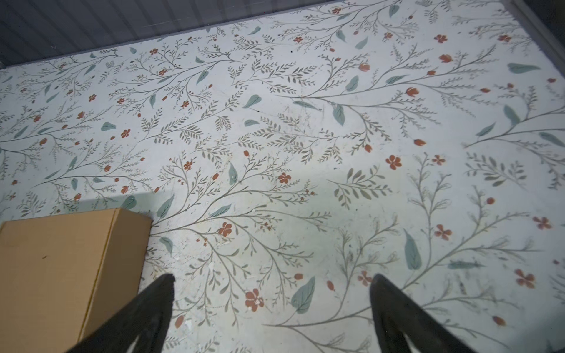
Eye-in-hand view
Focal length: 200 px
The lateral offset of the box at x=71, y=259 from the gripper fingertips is 0.203 m to the left.
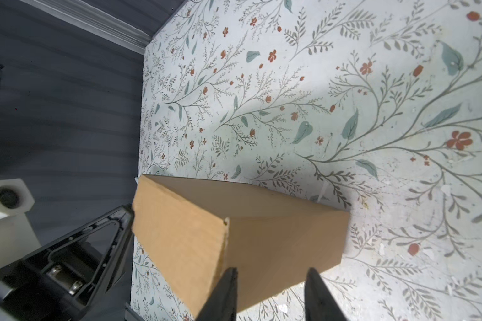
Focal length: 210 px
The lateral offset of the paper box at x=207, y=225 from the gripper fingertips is 0.037 m to the left.
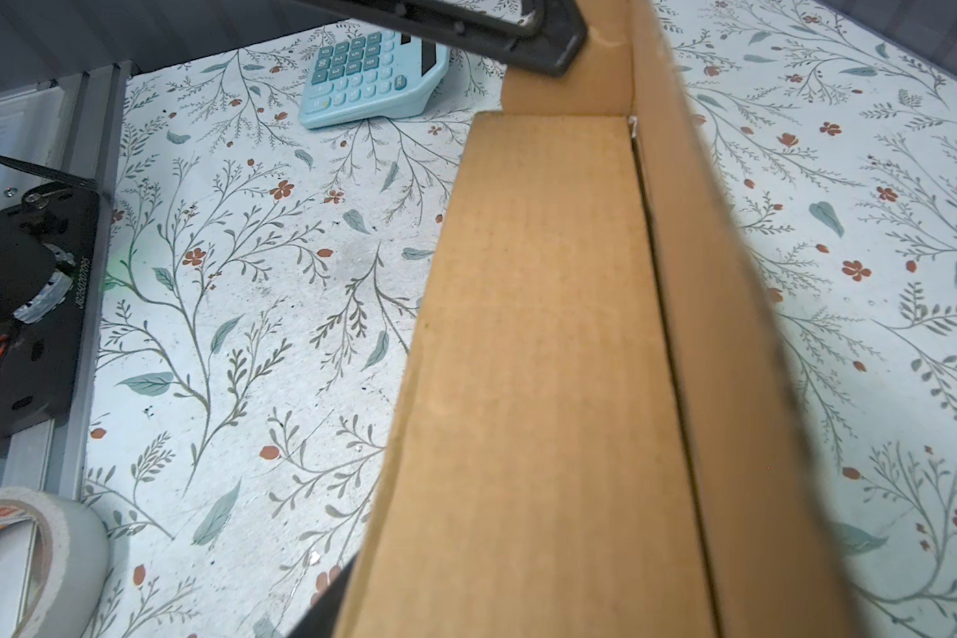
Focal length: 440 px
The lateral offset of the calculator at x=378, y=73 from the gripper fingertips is 0.151 m to the left.
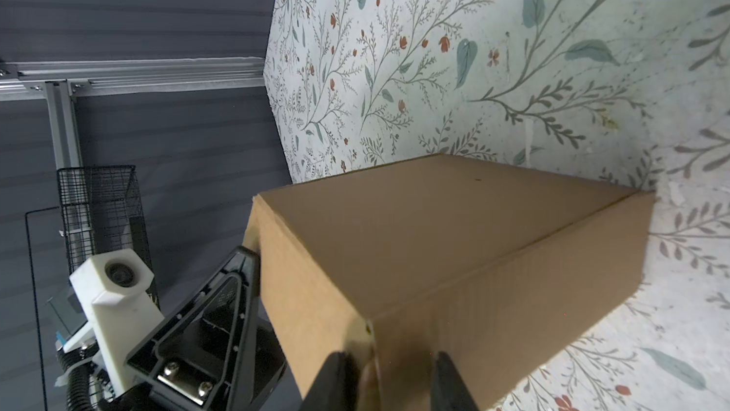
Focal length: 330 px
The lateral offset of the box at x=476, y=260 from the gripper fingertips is 0.026 m to the right.
